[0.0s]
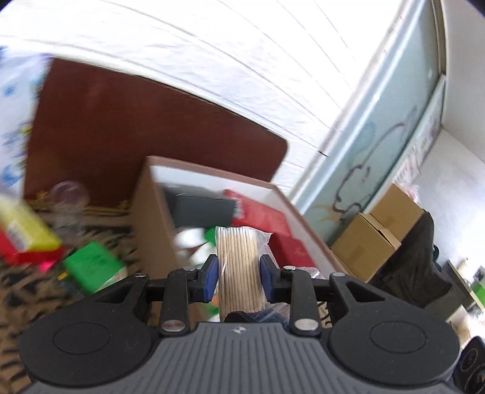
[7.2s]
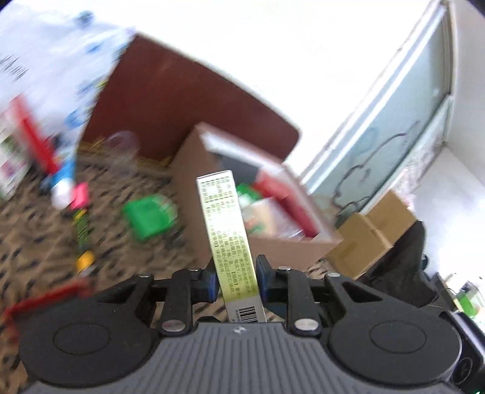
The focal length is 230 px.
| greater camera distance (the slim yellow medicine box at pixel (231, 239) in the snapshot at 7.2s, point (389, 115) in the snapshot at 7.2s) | point (389, 115) in the snapshot at 7.2s |
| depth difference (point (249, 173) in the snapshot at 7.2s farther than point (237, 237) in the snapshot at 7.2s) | 32 centimetres |
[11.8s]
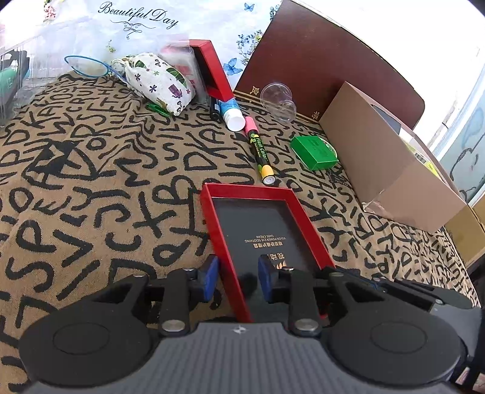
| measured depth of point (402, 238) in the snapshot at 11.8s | 30 centimetres |
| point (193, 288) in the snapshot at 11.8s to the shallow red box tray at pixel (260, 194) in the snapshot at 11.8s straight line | 14 centimetres |
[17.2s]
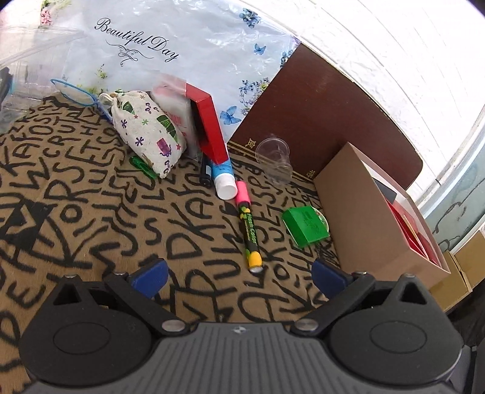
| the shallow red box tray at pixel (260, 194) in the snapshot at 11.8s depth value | 22 centimetres |
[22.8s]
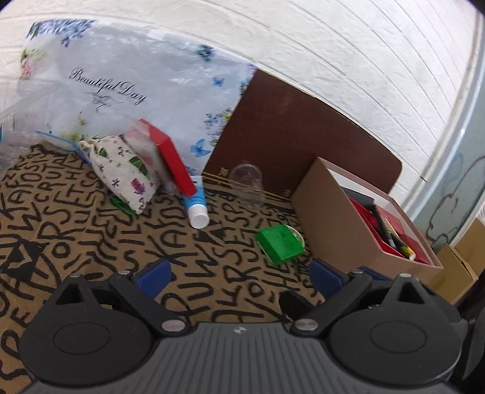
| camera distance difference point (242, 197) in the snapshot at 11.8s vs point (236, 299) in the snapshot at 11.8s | 8 centimetres |
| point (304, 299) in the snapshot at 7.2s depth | 7 centimetres |
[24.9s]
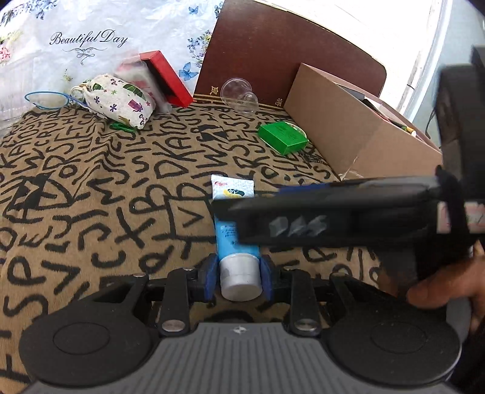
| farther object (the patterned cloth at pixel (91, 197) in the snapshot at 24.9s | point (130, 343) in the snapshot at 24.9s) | the patterned cloth at pixel (91, 197) in the snapshot at 24.9s |
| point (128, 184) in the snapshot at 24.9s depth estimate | 20 centimetres |
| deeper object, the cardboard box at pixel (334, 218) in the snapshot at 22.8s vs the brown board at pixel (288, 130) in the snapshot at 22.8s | the brown board |
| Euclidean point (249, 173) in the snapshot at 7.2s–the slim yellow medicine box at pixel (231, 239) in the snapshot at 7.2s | 33 centimetres |
